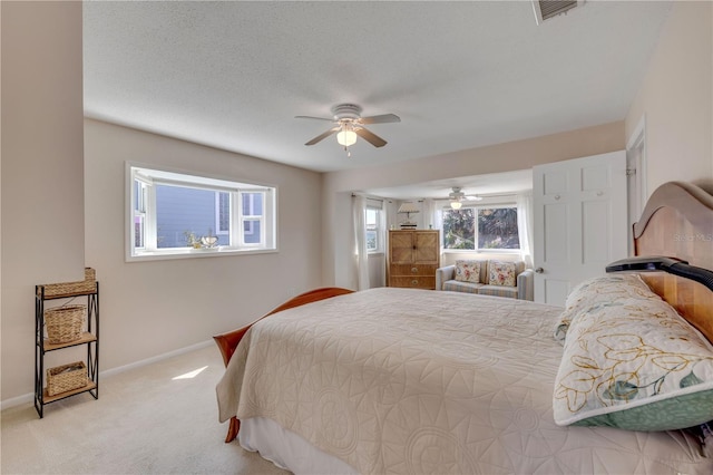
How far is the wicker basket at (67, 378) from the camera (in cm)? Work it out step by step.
Edge pixels: (46, 383), (87, 372)
Physical size ≈ 33.2 cm
Apparent size = √((87 − 46)² + (383 − 372)²) = 42 px
Focal length ≈ 310 px
Depth = focal length × physical size / apparent size = 310 × 33.2 / 42 = 245.0 cm
